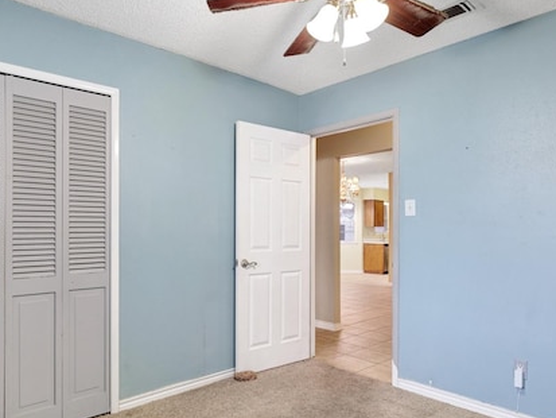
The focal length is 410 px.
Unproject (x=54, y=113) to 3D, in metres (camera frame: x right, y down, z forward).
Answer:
(-1.33, -0.56, 2.32)

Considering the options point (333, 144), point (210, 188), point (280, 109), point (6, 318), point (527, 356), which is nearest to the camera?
point (6, 318)

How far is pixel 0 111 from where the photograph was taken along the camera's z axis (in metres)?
2.11

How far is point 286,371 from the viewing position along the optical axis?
3400 millimetres

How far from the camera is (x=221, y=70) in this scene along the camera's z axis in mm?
3276

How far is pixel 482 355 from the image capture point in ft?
9.20

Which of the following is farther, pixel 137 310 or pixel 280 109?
pixel 280 109

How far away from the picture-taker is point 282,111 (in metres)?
3.83

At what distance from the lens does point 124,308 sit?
2.57 m

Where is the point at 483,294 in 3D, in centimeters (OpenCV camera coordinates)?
(133, 57, 283)

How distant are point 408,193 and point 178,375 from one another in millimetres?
2177

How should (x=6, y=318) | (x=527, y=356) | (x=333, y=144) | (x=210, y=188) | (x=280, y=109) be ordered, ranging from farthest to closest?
(x=333, y=144) → (x=280, y=109) → (x=210, y=188) → (x=527, y=356) → (x=6, y=318)

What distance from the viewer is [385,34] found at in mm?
2849

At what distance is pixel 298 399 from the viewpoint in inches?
111

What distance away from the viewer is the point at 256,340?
3.35m

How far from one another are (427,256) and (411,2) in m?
1.78

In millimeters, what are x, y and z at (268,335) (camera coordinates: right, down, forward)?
(-90, 1079, 3449)

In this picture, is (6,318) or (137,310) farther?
(137,310)

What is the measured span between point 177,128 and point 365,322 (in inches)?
148

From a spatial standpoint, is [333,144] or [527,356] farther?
[333,144]

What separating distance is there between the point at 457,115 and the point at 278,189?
56.2 inches

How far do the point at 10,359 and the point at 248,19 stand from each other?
7.88ft

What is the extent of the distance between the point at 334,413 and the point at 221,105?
237cm
